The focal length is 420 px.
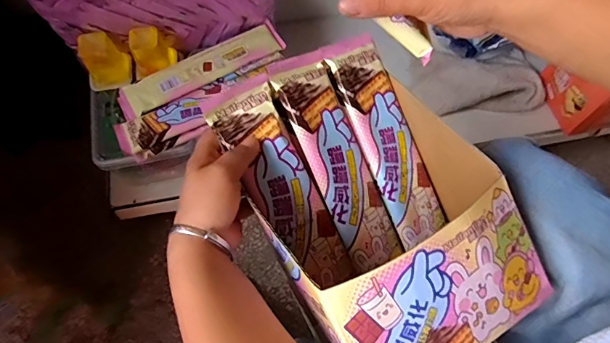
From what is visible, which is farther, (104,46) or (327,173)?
(104,46)

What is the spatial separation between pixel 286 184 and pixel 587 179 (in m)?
0.274

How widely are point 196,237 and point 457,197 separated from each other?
0.870 feet

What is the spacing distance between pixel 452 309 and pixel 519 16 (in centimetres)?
20.7

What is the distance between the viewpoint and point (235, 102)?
37.5 cm

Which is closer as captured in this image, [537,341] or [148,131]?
[537,341]

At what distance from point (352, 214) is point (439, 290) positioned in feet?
0.382

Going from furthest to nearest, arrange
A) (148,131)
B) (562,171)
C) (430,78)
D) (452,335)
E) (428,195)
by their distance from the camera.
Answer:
(430,78) → (148,131) → (428,195) → (562,171) → (452,335)

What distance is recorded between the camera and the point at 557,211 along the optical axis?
1.191 feet

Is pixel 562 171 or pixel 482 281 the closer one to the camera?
pixel 482 281

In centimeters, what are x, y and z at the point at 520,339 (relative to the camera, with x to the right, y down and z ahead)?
(20.8, 16.3, 40.8)

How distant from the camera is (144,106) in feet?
2.110

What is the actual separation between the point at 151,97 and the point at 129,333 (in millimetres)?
428

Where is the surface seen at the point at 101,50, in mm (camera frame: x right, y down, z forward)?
(-307, -182, 635)

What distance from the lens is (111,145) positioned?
677 millimetres

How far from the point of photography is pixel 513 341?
1.386ft

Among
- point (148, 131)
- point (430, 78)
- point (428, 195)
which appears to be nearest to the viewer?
point (428, 195)

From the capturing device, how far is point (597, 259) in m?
0.344

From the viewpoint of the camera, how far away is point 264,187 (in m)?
0.374

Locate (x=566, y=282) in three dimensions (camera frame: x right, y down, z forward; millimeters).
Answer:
(221, 93, 356)

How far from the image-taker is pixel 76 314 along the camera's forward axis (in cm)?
63.1

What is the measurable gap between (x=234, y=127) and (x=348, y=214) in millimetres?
130

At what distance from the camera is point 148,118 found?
2.075ft
